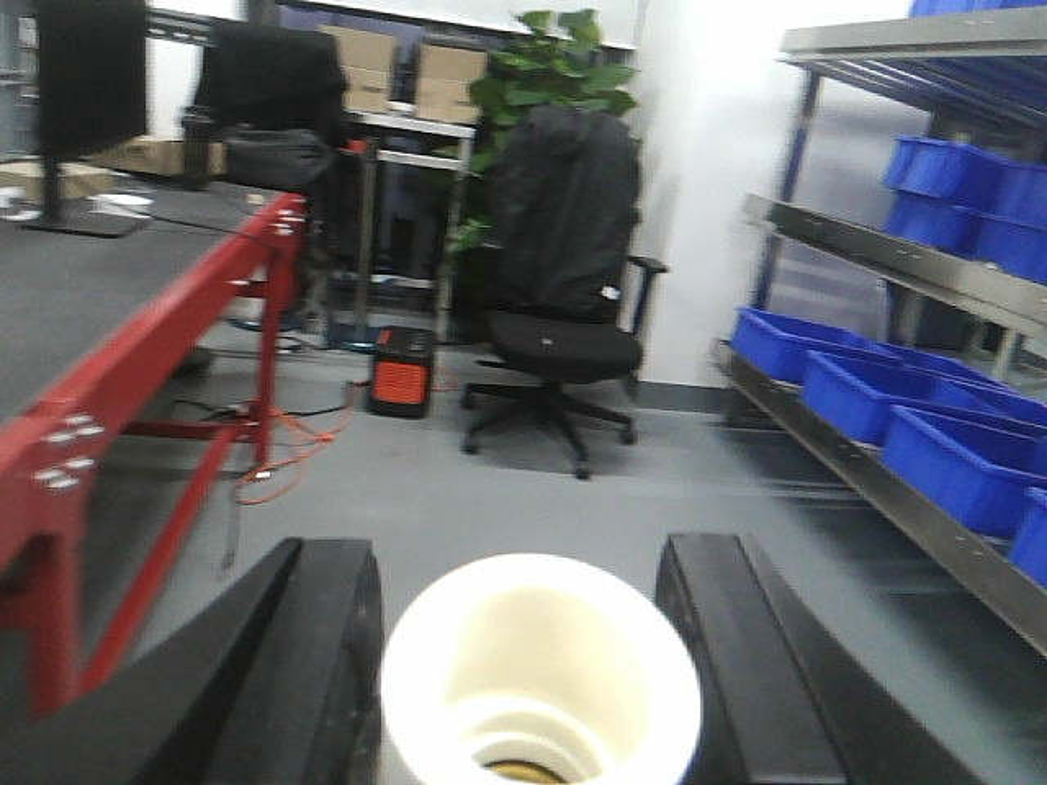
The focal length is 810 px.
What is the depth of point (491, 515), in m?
2.38
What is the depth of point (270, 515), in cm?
219.8
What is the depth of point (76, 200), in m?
1.50
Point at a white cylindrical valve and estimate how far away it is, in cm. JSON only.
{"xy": [532, 669], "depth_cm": 10.7}
